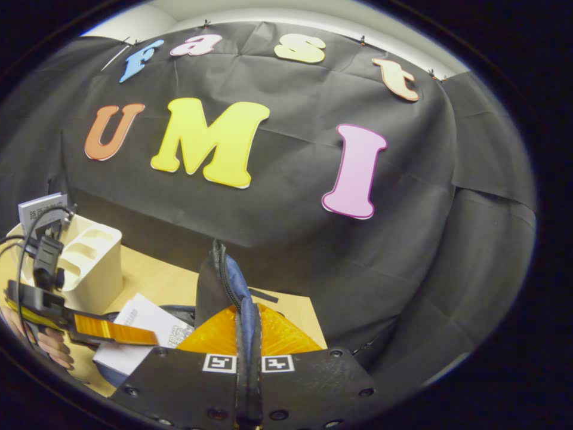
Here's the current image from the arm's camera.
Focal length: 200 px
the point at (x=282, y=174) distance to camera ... 539 mm
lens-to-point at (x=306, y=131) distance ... 524 mm
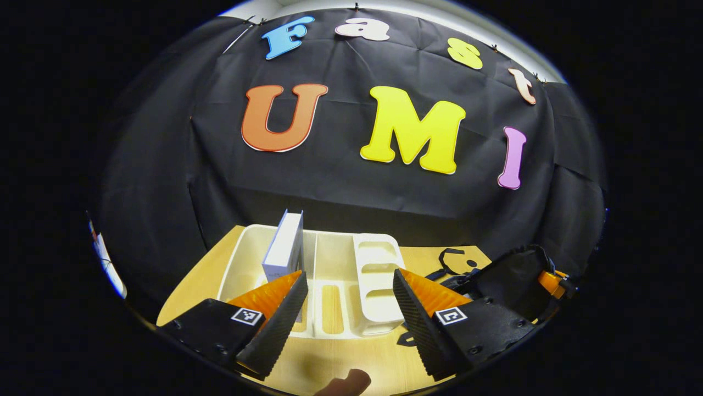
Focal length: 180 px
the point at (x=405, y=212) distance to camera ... 584 mm
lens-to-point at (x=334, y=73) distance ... 434 mm
